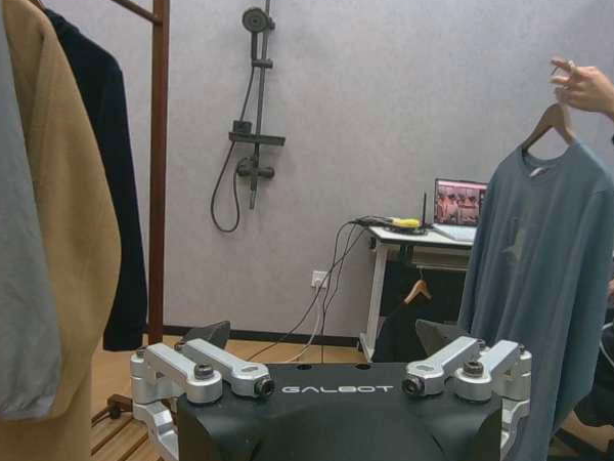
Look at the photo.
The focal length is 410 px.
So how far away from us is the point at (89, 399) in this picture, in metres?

0.736 m.

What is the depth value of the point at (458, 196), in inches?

79.3 in.

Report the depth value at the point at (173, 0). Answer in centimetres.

195.8 cm.

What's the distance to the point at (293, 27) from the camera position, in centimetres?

201.2 cm.

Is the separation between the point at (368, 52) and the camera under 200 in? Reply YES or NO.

YES.

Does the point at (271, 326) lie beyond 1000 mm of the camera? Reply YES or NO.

YES.

